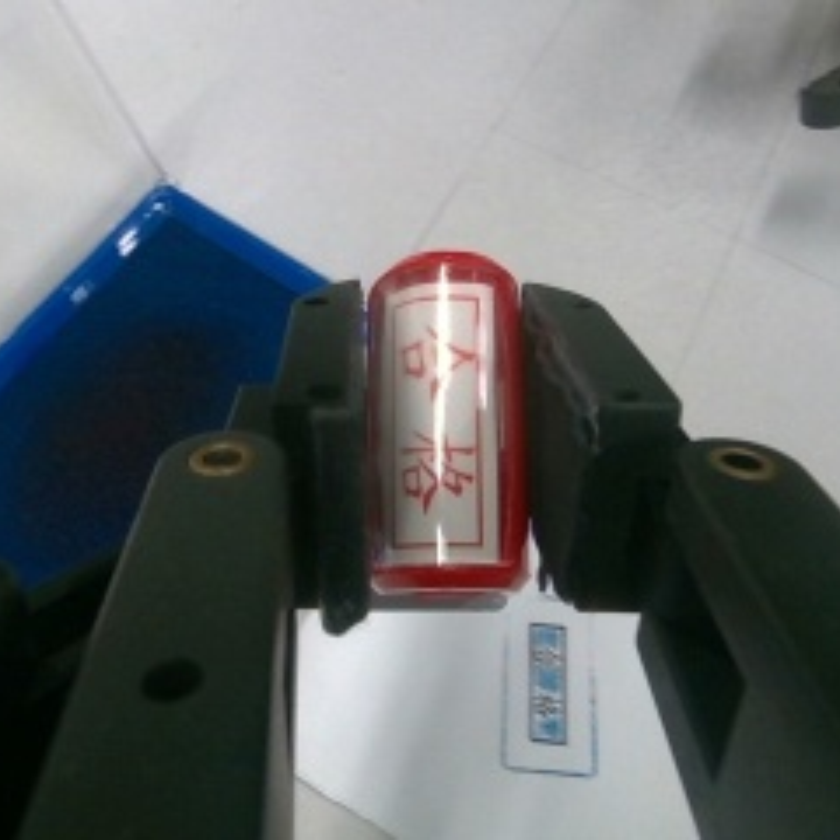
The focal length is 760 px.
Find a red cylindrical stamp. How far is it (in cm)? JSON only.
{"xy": [446, 495], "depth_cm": 10.1}
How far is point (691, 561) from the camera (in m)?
0.07
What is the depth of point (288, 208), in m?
0.25
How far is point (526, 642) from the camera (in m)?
0.20
